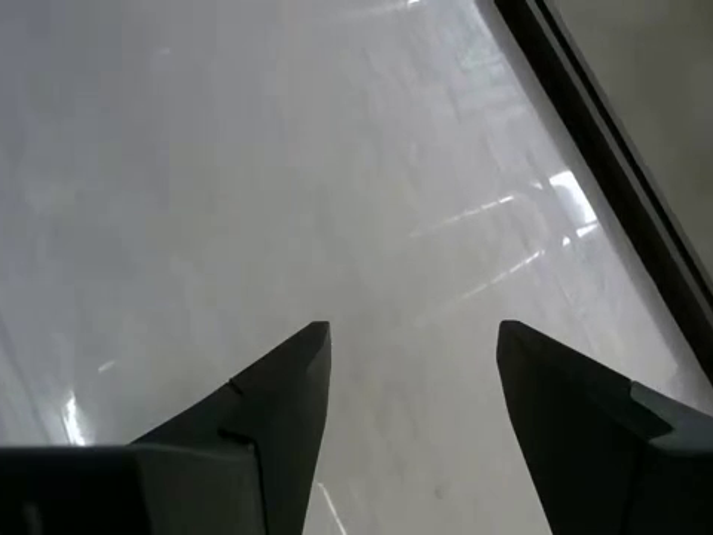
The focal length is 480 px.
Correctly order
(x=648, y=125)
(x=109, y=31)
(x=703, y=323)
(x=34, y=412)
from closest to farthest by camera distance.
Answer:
(x=34, y=412)
(x=109, y=31)
(x=703, y=323)
(x=648, y=125)

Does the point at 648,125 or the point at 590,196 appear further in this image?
the point at 648,125

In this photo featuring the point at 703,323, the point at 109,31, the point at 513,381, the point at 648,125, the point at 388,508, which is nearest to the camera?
the point at 513,381

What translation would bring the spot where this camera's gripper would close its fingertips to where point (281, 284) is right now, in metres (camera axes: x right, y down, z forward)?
(-0.049, -0.011, 0.106)

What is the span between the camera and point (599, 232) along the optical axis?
10.62 inches

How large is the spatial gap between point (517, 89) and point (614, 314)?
14.0 cm

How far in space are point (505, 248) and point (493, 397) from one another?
76 millimetres

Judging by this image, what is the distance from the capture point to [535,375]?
0.088 meters

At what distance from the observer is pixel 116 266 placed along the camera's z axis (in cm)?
19.9

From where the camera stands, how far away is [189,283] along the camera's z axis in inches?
8.06

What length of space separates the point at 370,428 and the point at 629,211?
0.636 ft

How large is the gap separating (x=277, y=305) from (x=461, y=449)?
0.105m

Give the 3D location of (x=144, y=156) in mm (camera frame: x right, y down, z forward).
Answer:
(-91, -48, 213)

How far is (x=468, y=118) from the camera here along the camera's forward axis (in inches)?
10.46

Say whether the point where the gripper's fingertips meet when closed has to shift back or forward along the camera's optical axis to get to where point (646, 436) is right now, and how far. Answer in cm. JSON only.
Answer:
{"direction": "back", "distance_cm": 4.8}

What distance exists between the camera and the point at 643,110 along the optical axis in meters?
1.568

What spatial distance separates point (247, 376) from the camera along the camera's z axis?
7.7cm

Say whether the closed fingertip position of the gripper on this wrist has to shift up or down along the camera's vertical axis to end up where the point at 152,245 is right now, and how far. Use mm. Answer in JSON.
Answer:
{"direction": "up", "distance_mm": 27}

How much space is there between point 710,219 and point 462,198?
169.0 cm

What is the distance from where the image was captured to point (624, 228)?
0.275 meters

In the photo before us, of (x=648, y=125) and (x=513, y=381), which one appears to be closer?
(x=513, y=381)

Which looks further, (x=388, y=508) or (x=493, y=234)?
(x=493, y=234)

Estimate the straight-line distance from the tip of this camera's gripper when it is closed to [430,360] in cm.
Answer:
11.9

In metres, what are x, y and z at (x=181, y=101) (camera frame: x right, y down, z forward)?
(-0.079, -0.075, 0.224)

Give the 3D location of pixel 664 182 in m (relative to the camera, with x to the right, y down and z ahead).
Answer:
(0.996, -0.276, 1.509)

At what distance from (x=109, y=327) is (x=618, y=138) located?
28.0 cm

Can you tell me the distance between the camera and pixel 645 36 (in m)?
1.665
